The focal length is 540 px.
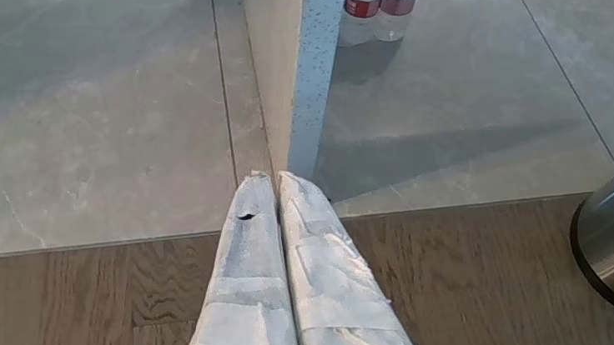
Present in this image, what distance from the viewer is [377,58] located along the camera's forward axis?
41.85 inches

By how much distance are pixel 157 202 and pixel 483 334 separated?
0.514m

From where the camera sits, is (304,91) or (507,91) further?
(507,91)

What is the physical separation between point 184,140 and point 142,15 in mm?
335

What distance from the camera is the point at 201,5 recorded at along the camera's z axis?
1.113m

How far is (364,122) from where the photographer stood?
0.971m

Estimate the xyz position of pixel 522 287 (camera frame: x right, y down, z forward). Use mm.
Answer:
(306, 169, 822)

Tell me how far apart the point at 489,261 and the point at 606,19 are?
626 millimetres

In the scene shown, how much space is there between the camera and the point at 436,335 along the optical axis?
0.766m

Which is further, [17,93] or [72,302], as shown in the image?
[17,93]

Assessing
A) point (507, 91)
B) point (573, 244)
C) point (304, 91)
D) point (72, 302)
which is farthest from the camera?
point (507, 91)

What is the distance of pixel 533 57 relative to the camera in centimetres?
109.9

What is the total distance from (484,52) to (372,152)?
335mm

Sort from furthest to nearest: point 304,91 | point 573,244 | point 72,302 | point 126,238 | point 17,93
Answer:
point 17,93
point 573,244
point 126,238
point 72,302
point 304,91

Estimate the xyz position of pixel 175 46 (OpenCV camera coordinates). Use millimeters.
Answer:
(-255, -242, 1041)

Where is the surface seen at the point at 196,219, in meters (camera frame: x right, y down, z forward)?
(-0.173, 0.074, 0.827)

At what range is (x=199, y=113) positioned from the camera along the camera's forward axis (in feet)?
3.112

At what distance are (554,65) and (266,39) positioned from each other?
0.581 metres

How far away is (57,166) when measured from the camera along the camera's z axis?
0.855 m

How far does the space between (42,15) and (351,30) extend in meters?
0.614

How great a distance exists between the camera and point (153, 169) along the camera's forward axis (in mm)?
871

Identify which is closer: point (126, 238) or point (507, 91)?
point (126, 238)

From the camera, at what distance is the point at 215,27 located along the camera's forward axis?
1.080 metres
